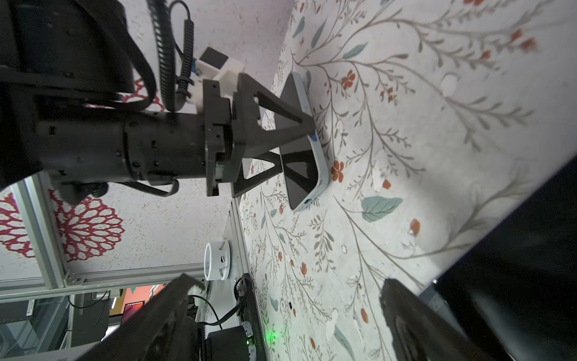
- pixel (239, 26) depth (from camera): 35.4 centimetres
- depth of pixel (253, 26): 36.1 centimetres
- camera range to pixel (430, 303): 10.3 centimetres
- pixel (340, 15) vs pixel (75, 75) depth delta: 7.9 centimetres
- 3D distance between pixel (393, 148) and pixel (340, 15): 14.8 centimetres
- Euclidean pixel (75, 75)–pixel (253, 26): 31.6 centimetres
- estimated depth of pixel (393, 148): 13.5 centimetres
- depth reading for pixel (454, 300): 9.4 centimetres
